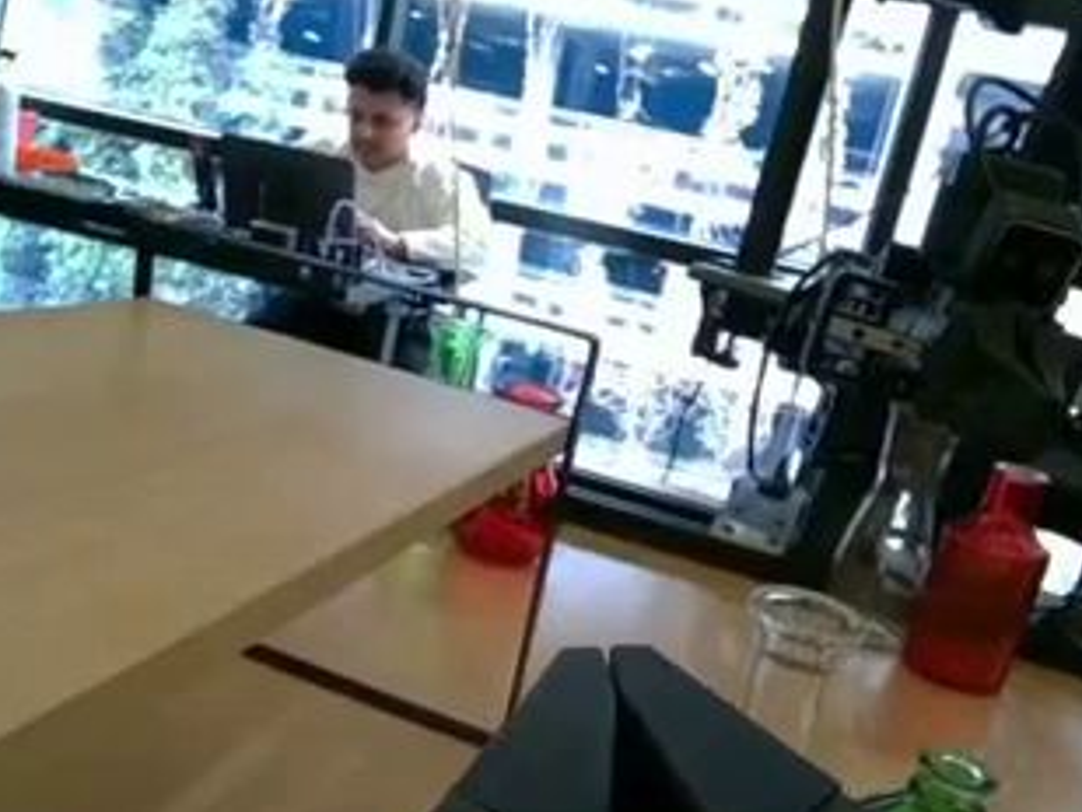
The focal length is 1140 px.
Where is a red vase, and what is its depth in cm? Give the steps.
Location: (985, 582)
Endpoints: (936, 559), (1039, 594)
Size in the image = sqrt((1039 - 936)^2 + (594 - 559)^2) = 109 px
Actual size: about 5.7 cm
Distance from the camera = focal length * actual size / size in the image = 1140 * 5.7 / 109 = 59.6 cm
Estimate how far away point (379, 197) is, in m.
2.698
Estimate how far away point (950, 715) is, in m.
0.602
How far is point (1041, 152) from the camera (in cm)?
96.1
